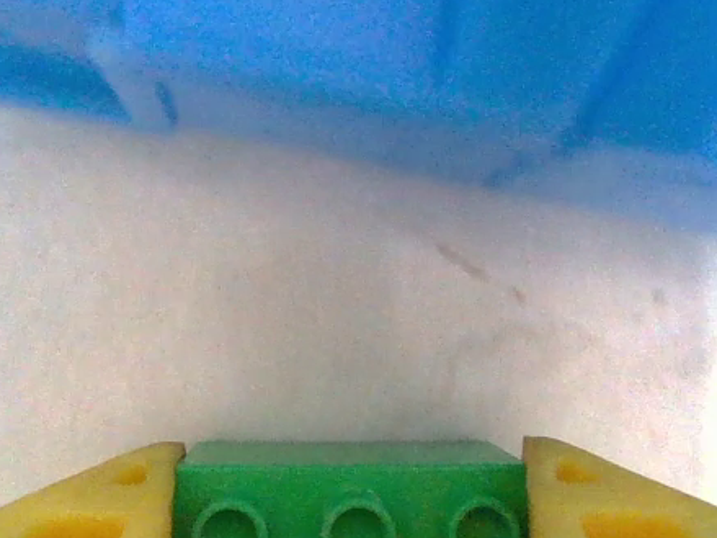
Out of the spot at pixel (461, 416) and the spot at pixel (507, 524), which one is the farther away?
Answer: spot at pixel (461, 416)
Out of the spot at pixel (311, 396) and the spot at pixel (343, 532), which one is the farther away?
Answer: spot at pixel (311, 396)
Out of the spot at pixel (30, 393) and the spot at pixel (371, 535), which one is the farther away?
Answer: spot at pixel (30, 393)
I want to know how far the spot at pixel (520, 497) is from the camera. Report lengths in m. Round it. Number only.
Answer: 0.07
